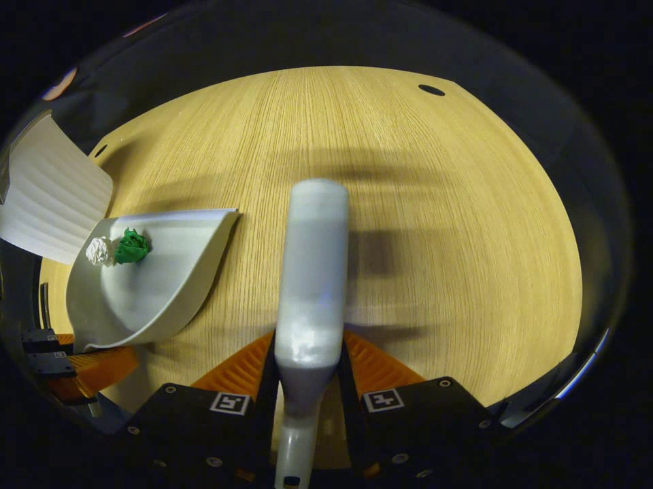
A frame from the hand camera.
Say how much deeper the spot at x=404, y=241 sits than the white broom seen at x=311, y=272.
A: 10.4 cm
B: 6.3 cm
C: 3.8 cm
B
distance from camera to the spot at x=243, y=399?
A: 2.8 cm
B: 6.0 cm
B
depth from camera for the spot at x=373, y=119
A: 22.6 cm
B: 46.8 cm
A
Work out which of the spot at x=330, y=305 and the spot at x=396, y=122 is closer to the camera.
A: the spot at x=330, y=305
B: the spot at x=396, y=122
A
distance from camera to the spot at x=239, y=119?
A: 43.1 cm
B: 13.6 cm
C: 24.2 cm
C
Could you tell me how far apart the spot at x=330, y=305 and the white broom seen at x=311, y=272 really are?
A: 2.1 cm
B: 0.2 cm
C: 1.0 cm
D: 0.5 cm
A
From this vantage point, how far off is the spot at x=331, y=247?
A: 11.3 cm
B: 23.0 cm
A
What distance separates the spot at x=243, y=399 from the spot at x=396, y=122?
A: 10.8 cm
B: 31.8 cm
C: 18.5 cm
D: 54.5 cm
B
